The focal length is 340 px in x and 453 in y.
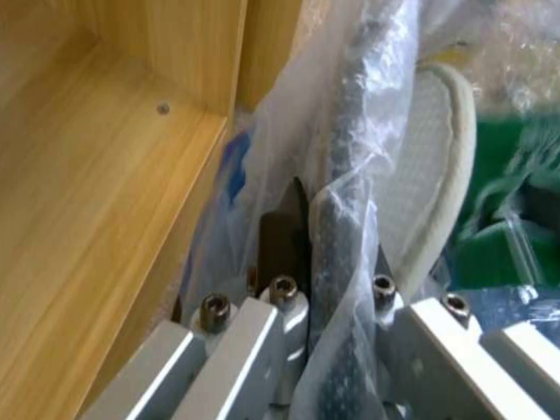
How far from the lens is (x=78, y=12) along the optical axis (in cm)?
41.6

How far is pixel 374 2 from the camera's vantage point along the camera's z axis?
123mm

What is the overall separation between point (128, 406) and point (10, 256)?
31.5cm

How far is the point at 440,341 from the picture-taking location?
0.076 meters

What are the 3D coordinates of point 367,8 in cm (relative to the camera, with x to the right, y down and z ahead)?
(3.2, -5.5, 12.4)

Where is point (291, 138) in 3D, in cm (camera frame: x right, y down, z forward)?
(0.5, -2.3, 14.6)

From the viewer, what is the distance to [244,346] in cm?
7.8

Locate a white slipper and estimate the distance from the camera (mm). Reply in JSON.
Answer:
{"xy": [426, 165], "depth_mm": 140}

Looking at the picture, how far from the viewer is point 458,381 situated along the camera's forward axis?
70 mm

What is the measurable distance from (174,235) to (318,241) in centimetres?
29.4

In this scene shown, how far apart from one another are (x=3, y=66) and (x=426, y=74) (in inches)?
17.82

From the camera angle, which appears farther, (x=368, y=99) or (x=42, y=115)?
(x=42, y=115)

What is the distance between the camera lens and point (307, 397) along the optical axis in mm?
91

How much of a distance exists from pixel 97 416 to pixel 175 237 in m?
0.318

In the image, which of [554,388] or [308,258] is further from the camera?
[308,258]

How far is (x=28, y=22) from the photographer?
0.412 m

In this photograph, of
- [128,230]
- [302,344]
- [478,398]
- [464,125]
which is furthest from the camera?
[128,230]

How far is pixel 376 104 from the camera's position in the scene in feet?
0.374
